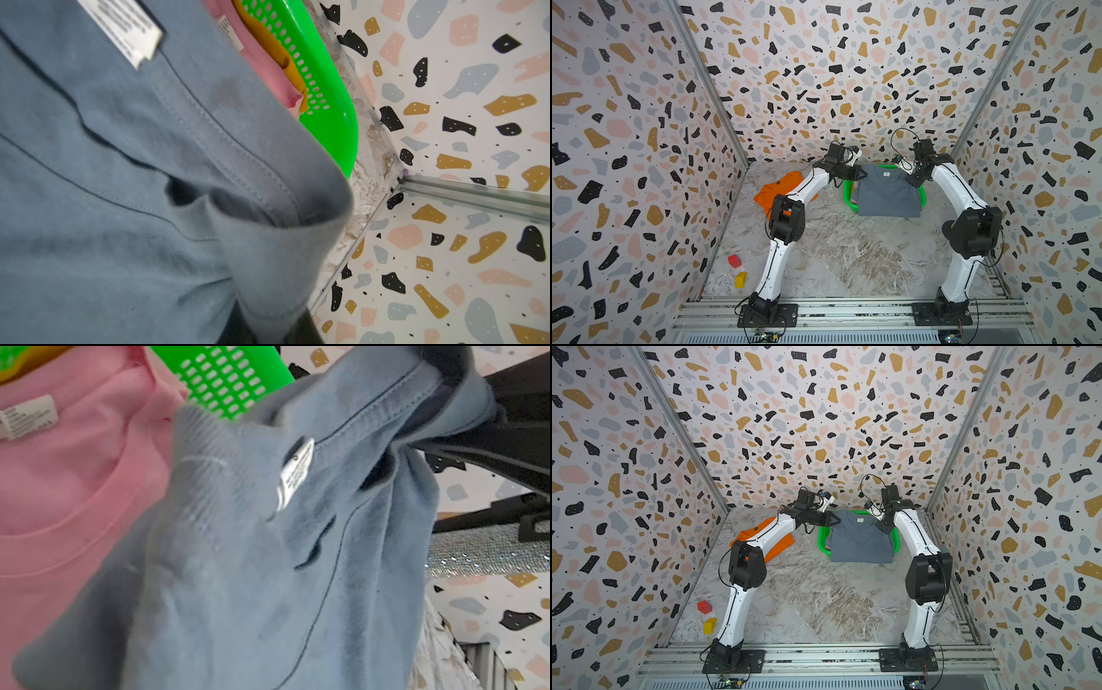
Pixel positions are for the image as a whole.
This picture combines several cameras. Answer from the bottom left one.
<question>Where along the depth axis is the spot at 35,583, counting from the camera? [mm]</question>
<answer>183</answer>
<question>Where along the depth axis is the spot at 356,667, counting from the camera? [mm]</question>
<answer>207</answer>
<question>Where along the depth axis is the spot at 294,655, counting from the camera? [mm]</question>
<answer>160</answer>
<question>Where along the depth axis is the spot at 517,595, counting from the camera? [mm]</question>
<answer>683</answer>
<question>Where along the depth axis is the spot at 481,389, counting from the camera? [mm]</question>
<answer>206</answer>
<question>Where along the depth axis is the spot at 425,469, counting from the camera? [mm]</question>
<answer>219</answer>
